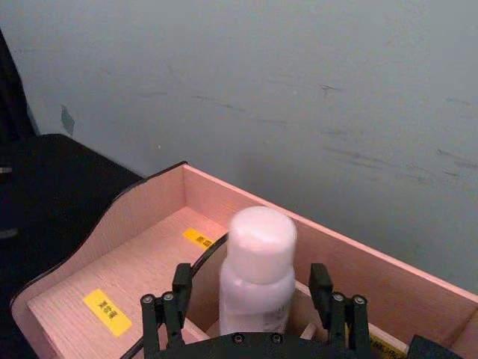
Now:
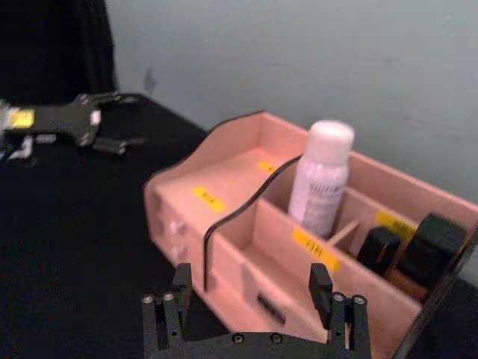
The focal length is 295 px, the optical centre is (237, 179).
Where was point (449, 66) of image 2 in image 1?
[402, 94]
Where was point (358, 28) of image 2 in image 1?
[287, 51]
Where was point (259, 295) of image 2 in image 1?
out of view
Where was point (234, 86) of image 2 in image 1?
[158, 123]
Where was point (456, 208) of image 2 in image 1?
[444, 295]
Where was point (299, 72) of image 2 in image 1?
[226, 105]
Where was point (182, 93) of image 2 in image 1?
[103, 132]
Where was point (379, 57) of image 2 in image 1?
[316, 85]
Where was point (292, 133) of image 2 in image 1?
[221, 190]
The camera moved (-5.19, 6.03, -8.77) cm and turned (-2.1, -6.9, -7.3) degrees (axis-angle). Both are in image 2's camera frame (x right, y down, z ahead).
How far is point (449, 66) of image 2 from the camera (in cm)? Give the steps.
Match in image 1: (402, 94)
Lens distortion: small
Corrected for the turn = (402, 94) rotated by (2.1, 6.9, 7.3) degrees = (466, 101)
Disparity in y = 101 - 66 = 35 px
Pixels from centre = 101 - 179 = -78 px
Depth = (focal length * move down - pixels from centre * move ahead) / disparity = (295 * 6.03 - (-78) * (-8.77)) / 35 = (1778.85 - 684.06) / 35 = 1094.79 / 35 = 31.3 cm
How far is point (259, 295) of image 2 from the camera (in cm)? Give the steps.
Match in image 1: out of view, so can't triangulate
Depth by eye ≈ 24.1 cm
